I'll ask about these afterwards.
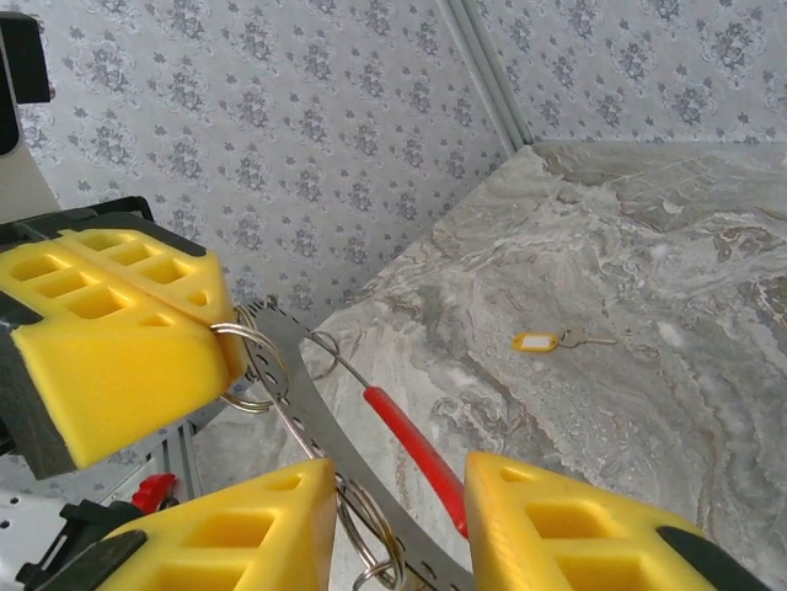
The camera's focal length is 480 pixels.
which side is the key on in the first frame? right
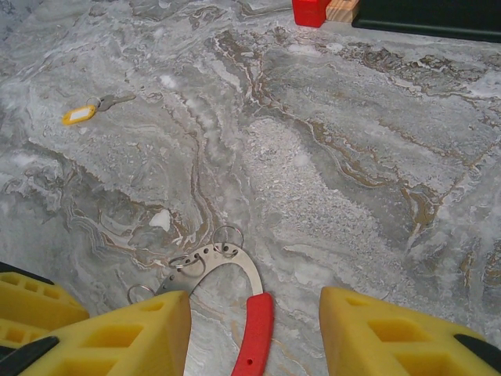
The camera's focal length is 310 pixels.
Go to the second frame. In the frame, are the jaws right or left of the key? right
